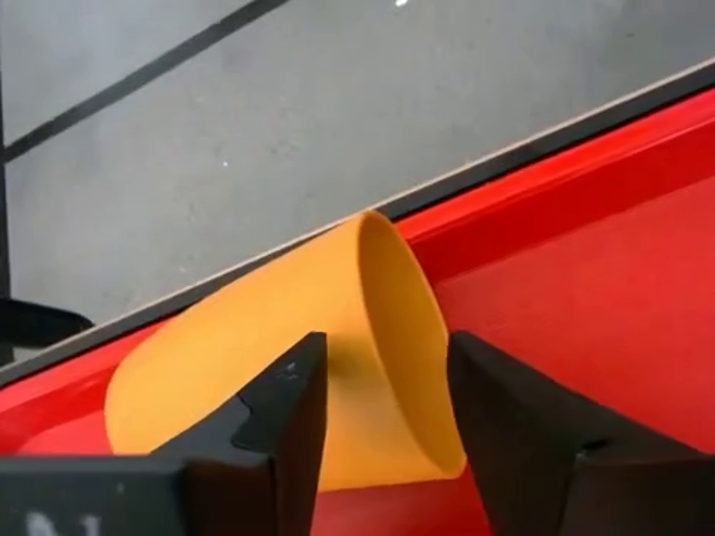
Q1. Tell me if the red tray @ column 638, row 253 is on the right or left side of the gripper as shown in the photo.
A1. right

Q2. Direction check: does moving the cup @ column 362, row 390 to the red tray @ column 638, row 253 mean going left or right in the image?
A2. right

Q3. To head to the red tray @ column 638, row 253, should the cup @ column 362, row 390 move down or up in the image?
A3. up

Q4. Would the fingertips end up beyond the red tray @ column 638, row 253 if the gripper moved forward exactly 3 centimeters? Return a boolean.
A4. false

